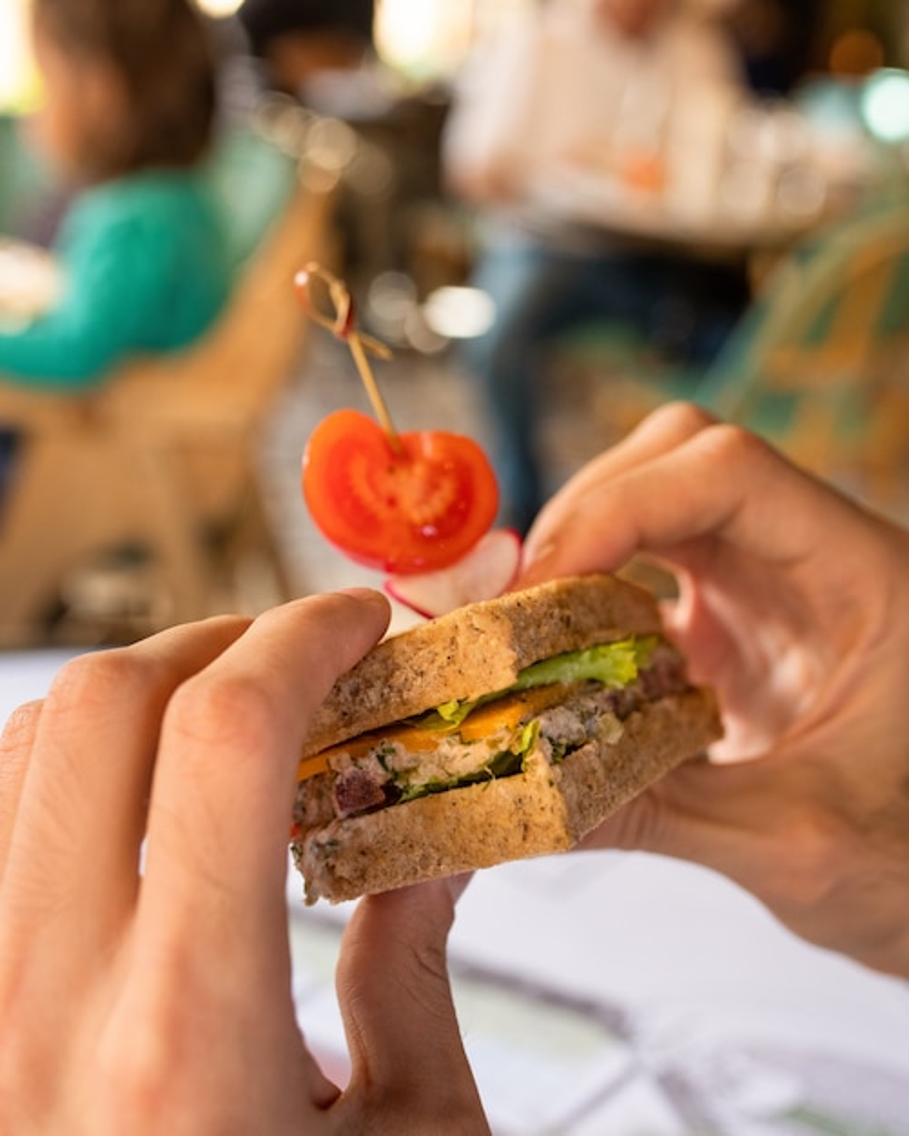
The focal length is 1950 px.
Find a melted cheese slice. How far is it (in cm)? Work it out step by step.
Pixel: (432, 737)
Edges: (298, 766), (563, 697)
Size in the image = sqrt((563 - 298)**2 + (766 - 697)**2) = 274 px
True size ~ 5.8 cm
Distance = focal length * true size / size in the image = 1950 * 5.8 / 274 = 41.3 cm
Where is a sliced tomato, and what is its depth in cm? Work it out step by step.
Pixel: (398, 492)
Edges: (303, 467), (492, 519)
Size in the image = sqrt((492 - 303)**2 + (519 - 467)**2) = 196 px
True size ~ 4.3 cm
Distance = focal length * true size / size in the image = 1950 * 4.3 / 196 = 42.8 cm
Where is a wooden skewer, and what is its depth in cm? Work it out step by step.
Pixel: (349, 336)
Edges: (309, 264), (400, 450)
Size in the image = sqrt((400 - 309)**2 + (450 - 264)**2) = 207 px
True size ~ 4.3 cm
Distance = focal length * true size / size in the image = 1950 * 4.3 / 207 = 40.5 cm
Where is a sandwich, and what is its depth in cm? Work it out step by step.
Pixel: (494, 737)
Edges: (291, 839), (675, 650)
Size in the image = sqrt((675 - 291)**2 + (839 - 650)**2) = 428 px
True size ~ 9.0 cm
Distance = focal length * true size / size in the image = 1950 * 9.0 / 428 = 41.0 cm
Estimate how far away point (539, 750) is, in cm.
40.5
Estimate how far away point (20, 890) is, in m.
0.33
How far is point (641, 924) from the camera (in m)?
0.52
